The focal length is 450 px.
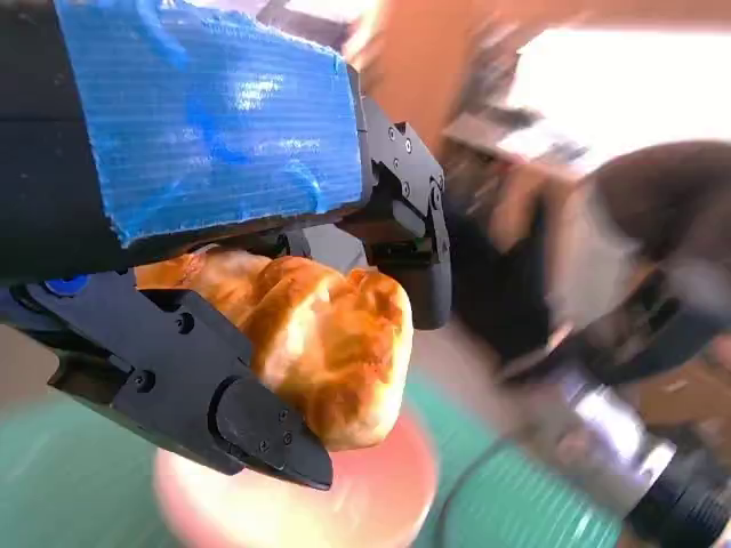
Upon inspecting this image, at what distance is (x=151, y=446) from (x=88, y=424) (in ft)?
0.215

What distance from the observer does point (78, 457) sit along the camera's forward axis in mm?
384

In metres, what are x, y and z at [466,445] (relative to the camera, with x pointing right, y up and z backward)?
(0.115, -0.190, -0.501)

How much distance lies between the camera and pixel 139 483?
0.375 metres

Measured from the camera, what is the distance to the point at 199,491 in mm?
306

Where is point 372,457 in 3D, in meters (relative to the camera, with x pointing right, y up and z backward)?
(0.008, -0.152, -0.377)

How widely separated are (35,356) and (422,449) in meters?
0.421

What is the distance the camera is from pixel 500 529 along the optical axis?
41.0 centimetres

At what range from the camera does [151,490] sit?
371 mm

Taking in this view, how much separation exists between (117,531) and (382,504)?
7.93 inches

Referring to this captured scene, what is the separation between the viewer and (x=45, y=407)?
42.4 cm

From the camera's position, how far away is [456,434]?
1.691ft

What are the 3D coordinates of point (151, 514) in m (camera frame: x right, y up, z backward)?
(-0.169, -0.189, -0.353)

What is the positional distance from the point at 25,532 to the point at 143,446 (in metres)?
0.101

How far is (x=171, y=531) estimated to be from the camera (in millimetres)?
344

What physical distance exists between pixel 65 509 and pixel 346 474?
21.7cm

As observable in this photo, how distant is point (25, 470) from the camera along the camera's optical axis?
1.188 ft
